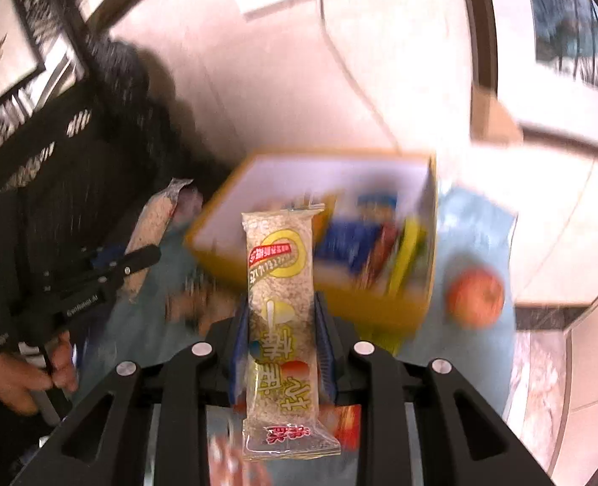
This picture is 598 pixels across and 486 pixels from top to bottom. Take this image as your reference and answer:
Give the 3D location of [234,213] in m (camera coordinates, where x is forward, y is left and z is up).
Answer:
(0.431, 0.110, 0.050)

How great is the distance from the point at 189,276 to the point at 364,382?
1.370 ft

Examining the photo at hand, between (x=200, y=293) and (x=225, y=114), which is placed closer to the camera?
(x=200, y=293)

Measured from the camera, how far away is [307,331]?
0.11 metres

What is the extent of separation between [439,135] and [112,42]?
627 mm

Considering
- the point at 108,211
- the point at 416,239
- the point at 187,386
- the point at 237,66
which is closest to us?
the point at 187,386

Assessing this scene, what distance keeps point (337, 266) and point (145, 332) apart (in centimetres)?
35.7

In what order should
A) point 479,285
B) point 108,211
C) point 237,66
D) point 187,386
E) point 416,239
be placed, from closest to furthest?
point 187,386
point 479,285
point 416,239
point 237,66
point 108,211

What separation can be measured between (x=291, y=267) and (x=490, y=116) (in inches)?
14.70

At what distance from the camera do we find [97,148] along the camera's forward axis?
0.39 meters

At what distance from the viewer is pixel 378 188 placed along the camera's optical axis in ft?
1.36

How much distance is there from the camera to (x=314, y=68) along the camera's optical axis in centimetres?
35.2

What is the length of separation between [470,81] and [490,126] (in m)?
0.08

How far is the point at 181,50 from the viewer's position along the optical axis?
0.36m

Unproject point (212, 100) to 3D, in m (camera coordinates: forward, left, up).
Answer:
(0.452, 0.173, 0.291)

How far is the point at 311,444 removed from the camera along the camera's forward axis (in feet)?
0.29

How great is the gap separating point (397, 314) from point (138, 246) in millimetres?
264

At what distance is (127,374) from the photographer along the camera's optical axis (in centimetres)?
6.0

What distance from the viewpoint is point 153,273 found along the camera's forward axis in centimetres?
46.5

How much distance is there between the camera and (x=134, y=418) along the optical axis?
0.05 meters

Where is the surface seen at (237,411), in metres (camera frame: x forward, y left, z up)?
(0.286, 0.078, -0.225)

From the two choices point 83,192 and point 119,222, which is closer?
point 83,192

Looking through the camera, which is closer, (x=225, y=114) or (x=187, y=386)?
(x=187, y=386)
